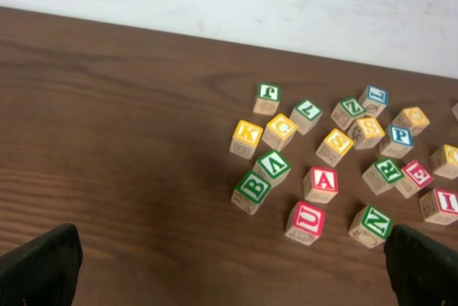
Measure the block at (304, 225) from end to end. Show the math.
True size ≈ 3.9 cm
Opposite edges: (298, 241), (313, 206)
Apparent size = √((313 − 298)² + (241 − 206)²) = 38 px
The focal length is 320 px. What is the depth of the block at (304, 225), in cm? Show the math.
Depth = focal length × true size ÷ apparent size = 320 × 3.9 ÷ 38 = 32.8 cm
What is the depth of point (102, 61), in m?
0.455
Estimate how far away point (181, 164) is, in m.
0.375
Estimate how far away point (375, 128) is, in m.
0.415
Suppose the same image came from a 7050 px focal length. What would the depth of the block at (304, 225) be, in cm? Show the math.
Depth = focal length × true size ÷ apparent size = 7050 × 3.9 ÷ 38 = 723.6 cm
